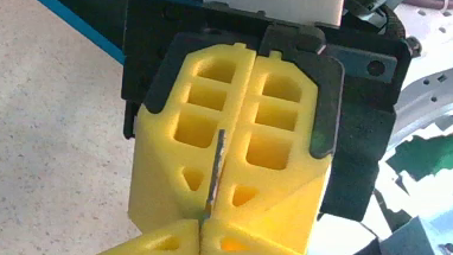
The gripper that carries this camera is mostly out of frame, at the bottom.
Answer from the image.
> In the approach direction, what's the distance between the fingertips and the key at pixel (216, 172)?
15 mm
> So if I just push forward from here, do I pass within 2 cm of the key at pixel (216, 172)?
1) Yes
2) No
1
